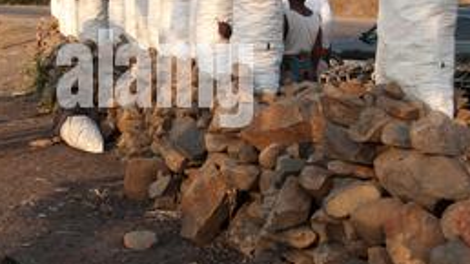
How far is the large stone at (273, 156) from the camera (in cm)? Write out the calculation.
Endpoints: (278, 144), (263, 168)
True span ≈ 19.7 cm
Span in the image = √((278 - 263)² + (168 - 144)²) = 28 px
Focal length ≈ 850 px
Distance = focal length × true span / span in the image = 850 × 19.7 / 28 = 598.0 cm
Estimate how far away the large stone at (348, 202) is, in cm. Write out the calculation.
Endpoints: (325, 213), (375, 184)
True span ≈ 32.3 cm
Span in the image = √((375 - 325)² + (213 - 184)²) = 58 px
Distance = focal length × true span / span in the image = 850 × 32.3 / 58 = 473.4 cm
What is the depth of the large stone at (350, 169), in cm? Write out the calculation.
Endpoints: (326, 165), (374, 175)
True span ≈ 28.4 cm
Span in the image = √((374 - 326)² + (175 - 165)²) = 49 px
Distance = focal length × true span / span in the image = 850 × 28.4 / 49 = 492.7 cm
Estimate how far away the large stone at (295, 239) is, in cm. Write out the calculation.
Endpoints: (280, 242), (317, 233)
True span ≈ 23.1 cm
Span in the image = √((317 - 280)² + (242 - 233)²) = 38 px
Distance = focal length × true span / span in the image = 850 × 23.1 / 38 = 516.7 cm
